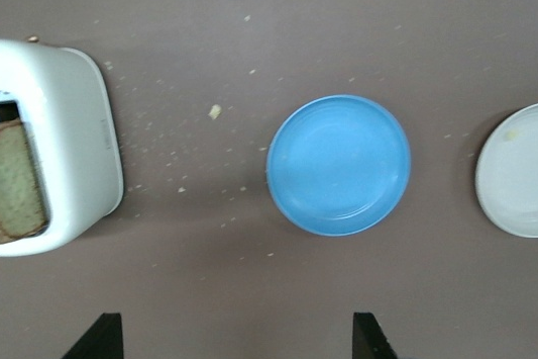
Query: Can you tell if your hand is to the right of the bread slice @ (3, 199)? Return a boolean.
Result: True
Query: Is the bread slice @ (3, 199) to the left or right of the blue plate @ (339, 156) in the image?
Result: left
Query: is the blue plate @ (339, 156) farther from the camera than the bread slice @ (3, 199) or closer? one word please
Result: farther
